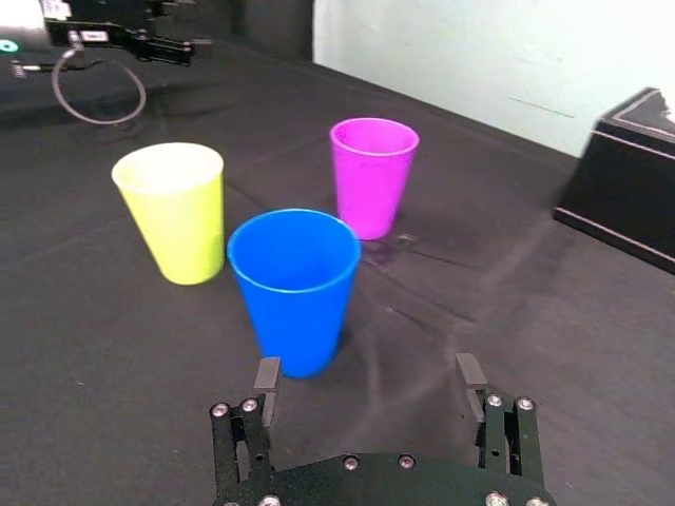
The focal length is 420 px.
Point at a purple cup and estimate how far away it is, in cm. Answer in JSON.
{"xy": [364, 162], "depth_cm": 28.7}
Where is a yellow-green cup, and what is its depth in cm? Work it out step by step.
Location: (181, 168)
Opposite edges: (167, 143), (169, 279)
Span in pixels = sqrt((169 - 167)**2 + (279 - 143)**2) = 136 px
Real span ~ 9.2 cm
Depth = focal length * real span / span in pixels = 420 * 9.2 / 136 = 28.4 cm
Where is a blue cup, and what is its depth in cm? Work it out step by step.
Location: (293, 257)
Opposite edges: (280, 210), (332, 356)
Span in pixels = sqrt((332 - 280)**2 + (356 - 210)**2) = 155 px
Real span ~ 8.8 cm
Depth = focal length * real span / span in pixels = 420 * 8.8 / 155 = 23.8 cm
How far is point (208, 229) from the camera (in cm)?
26.5
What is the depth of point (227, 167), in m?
0.42
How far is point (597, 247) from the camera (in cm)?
35.2
